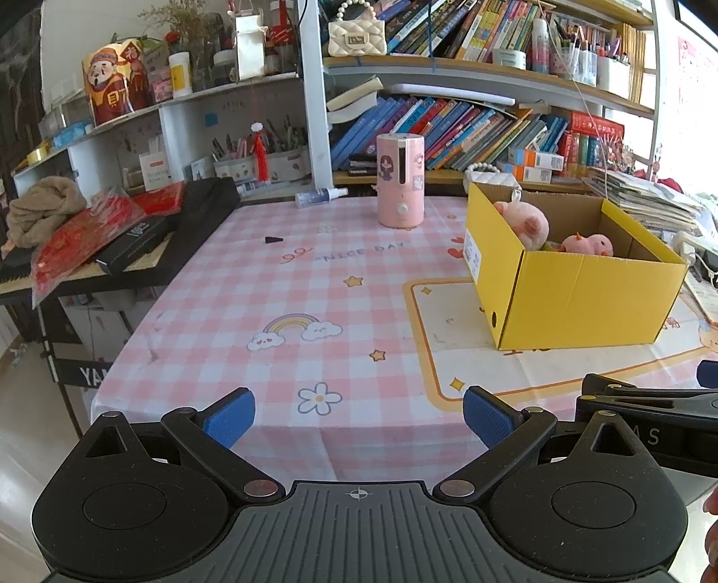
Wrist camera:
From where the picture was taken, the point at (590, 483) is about 5cm away.
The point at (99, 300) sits 96cm from the camera.
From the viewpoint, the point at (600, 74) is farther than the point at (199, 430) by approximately 43cm.
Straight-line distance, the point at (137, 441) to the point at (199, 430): 2cm.
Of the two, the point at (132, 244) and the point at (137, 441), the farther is the point at (132, 244).
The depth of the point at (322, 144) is 67cm.
